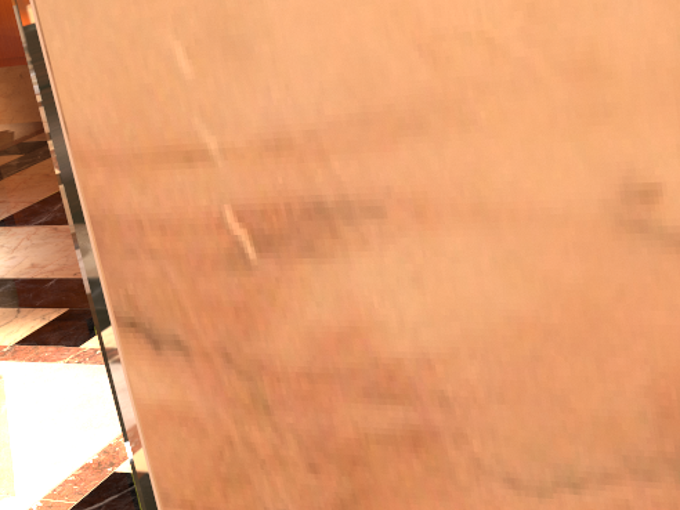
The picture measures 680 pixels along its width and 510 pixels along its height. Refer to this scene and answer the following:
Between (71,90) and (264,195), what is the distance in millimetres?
55

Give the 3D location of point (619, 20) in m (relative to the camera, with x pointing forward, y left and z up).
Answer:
(0.22, -0.05, 0.04)

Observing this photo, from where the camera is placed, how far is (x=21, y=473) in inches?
107

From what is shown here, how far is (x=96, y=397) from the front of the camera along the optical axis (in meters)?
3.01

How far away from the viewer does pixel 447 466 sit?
282 millimetres

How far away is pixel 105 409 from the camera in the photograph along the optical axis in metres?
2.93

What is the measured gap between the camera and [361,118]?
258 millimetres

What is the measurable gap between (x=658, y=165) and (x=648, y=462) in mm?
65

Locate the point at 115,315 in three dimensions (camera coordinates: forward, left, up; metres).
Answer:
(0.31, 0.06, -0.01)

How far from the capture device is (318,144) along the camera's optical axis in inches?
10.4

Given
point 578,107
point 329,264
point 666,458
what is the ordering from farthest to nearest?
point 329,264 → point 666,458 → point 578,107

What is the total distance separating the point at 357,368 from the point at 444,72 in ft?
0.25

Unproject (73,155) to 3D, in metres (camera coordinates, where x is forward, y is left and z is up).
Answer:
(0.30, 0.06, 0.02)

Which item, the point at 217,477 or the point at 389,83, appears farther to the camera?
the point at 217,477

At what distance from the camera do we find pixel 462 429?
0.28m

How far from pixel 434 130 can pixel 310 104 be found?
3 cm

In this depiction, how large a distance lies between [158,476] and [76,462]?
2.46 m

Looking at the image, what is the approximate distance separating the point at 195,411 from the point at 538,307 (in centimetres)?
10

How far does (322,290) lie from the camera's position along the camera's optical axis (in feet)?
0.92

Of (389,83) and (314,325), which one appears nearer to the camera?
(389,83)

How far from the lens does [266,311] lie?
29cm

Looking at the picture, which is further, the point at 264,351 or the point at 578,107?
the point at 264,351

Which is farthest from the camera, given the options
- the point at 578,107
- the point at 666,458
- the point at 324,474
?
the point at 324,474
